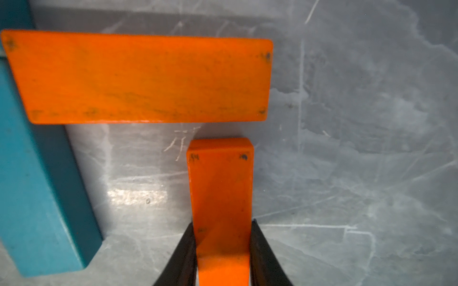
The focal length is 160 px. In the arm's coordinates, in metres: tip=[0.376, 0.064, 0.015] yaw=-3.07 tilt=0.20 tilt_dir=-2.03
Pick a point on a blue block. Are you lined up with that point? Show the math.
Blue block: pixel (50, 233)
Going straight down, the gripper lands at: (225, 231)
Offset right in the image ≈ -0.081 m
Offset up in the image ≈ 0.017 m
Image right, in the arm's axes = (cos(yaw), sin(yaw)) = (cos(-3.07), sin(-3.07)) = (-0.997, -0.072)
Image up, in the arm's axes = (-sin(yaw), cos(yaw)) = (0.072, -0.997)
Move = offset right × image right + offset up × image up = -0.081 × (-0.997, -0.072) + 0.017 × (0.072, -0.997) = (0.082, -0.011) m
Goal = tip + move = (0.376, 0.064) + (0.082, -0.011) = (0.458, 0.053) m
Length of the move = √(0.082² + (-0.011)²) = 0.083 m
Lined up (within 0.02 m)? 0.083 ≥ 0.02, so no
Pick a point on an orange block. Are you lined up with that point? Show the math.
Orange block: pixel (86, 78)
Going straight down, the gripper lands at: (225, 231)
Offset right in the image ≈ -0.051 m
Offset up in the image ≈ 0.079 m
Image right, in the arm's axes = (cos(yaw), sin(yaw)) = (cos(-3.07), sin(-3.07)) = (-0.997, -0.072)
Image up, in the arm's axes = (-sin(yaw), cos(yaw)) = (0.072, -0.997)
Move = offset right × image right + offset up × image up = -0.051 × (-0.997, -0.072) + 0.079 × (0.072, -0.997) = (0.057, -0.075) m
Goal = tip + move = (0.376, 0.064) + (0.057, -0.075) = (0.433, -0.011) m
Length of the move = √(0.057² + (-0.075)²) = 0.094 m
Lined up (within 0.02 m)? 0.094 ≥ 0.02, so no
